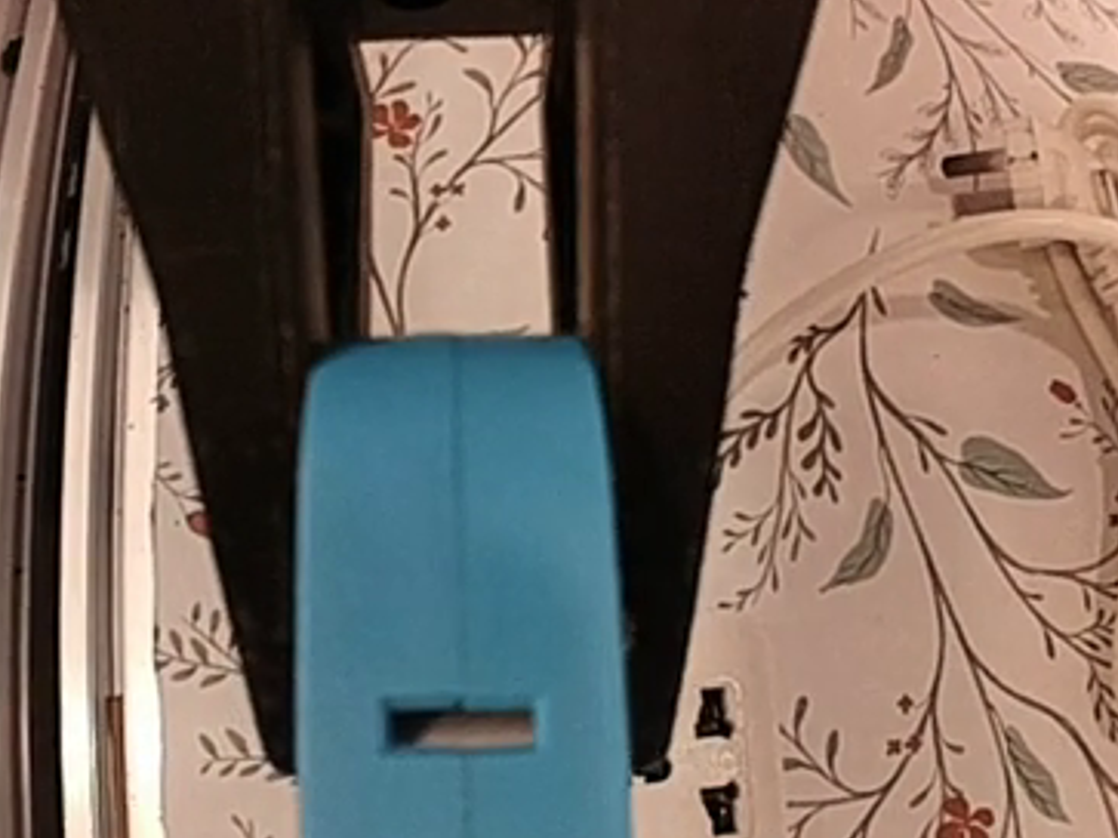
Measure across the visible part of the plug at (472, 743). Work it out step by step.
True span: about 1.6 cm
Opposite edges: (296, 747), (629, 740)
Apparent span = sqrt((629 - 296)^2 + (747 - 740)^2) = 333 px
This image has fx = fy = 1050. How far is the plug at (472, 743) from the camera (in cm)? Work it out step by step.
Distance from the camera = focal length * true span / apparent span = 1050 * 1.6 / 333 = 5.0 cm
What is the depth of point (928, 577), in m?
0.233
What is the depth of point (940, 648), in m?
0.226
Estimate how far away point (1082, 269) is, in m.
0.247
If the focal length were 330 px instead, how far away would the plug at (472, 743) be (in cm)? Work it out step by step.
Distance from the camera = focal length * true span / apparent span = 330 * 1.6 / 333 = 1.6 cm
